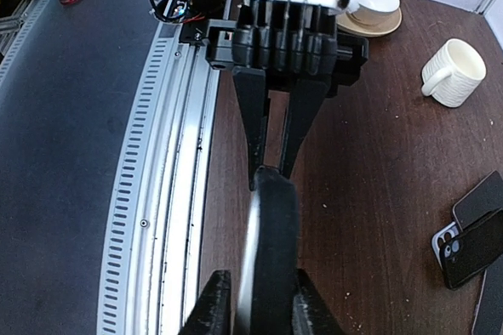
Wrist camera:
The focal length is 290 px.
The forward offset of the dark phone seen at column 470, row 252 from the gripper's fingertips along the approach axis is 0.153 meters.
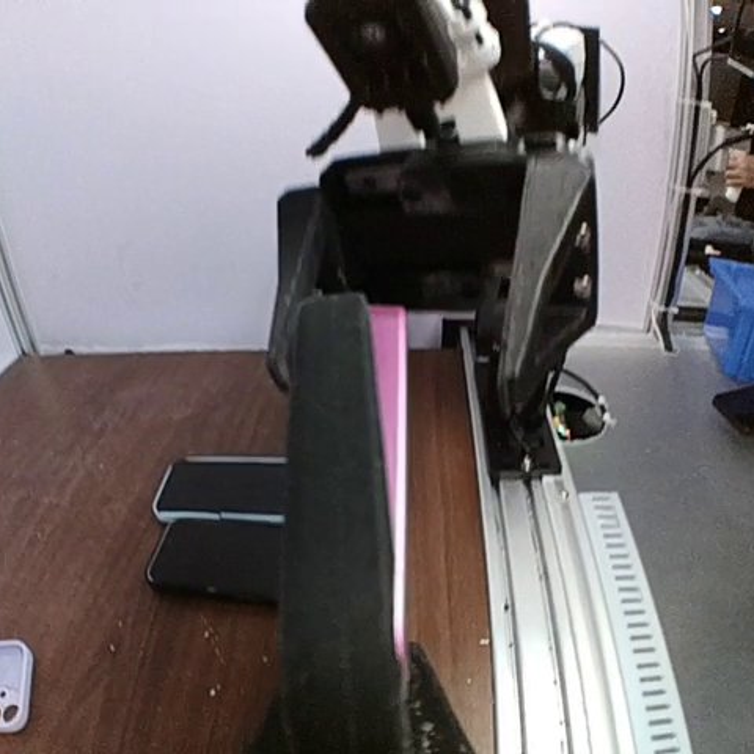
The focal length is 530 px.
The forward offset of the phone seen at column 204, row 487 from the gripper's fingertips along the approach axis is 0.325 meters.
